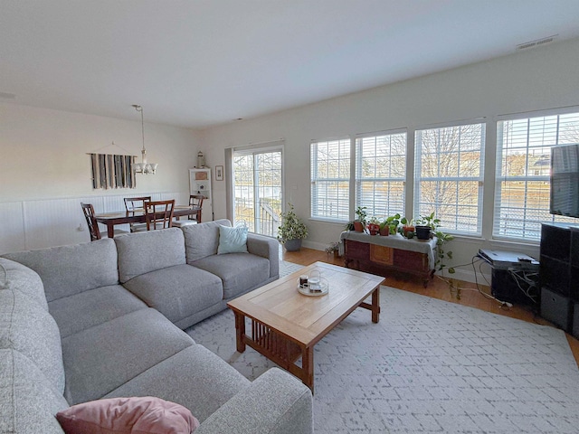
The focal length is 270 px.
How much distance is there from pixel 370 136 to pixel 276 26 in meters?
2.29

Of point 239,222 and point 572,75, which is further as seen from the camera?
point 239,222

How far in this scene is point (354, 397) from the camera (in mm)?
1654

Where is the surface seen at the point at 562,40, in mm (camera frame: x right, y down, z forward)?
(2756, -1787, 2729)

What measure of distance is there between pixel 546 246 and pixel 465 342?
1207 mm

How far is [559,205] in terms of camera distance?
2527 mm

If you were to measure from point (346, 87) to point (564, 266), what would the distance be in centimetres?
325

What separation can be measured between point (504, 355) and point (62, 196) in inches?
266

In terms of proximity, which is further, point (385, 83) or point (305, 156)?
point (305, 156)

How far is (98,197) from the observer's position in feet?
17.8

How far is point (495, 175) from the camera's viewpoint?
10.6 feet

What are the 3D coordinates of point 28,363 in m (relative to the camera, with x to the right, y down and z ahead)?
(-0.78, 0.44, 0.80)

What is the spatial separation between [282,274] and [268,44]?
8.84ft

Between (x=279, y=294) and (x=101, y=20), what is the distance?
8.94ft

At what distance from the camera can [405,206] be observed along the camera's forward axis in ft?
12.9

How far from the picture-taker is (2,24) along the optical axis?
2314mm

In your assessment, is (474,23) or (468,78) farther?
(468,78)

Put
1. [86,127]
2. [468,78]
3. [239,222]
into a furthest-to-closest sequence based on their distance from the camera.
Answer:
1. [239,222]
2. [86,127]
3. [468,78]

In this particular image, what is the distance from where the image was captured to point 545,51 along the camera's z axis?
2861 millimetres

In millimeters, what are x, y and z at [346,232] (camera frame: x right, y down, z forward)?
(816, 229, 3898)

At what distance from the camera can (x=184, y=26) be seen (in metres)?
2.40

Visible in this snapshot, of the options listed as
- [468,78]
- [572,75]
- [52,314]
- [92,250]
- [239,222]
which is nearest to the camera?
[52,314]

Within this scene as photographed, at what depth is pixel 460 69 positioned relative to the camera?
3.35 m
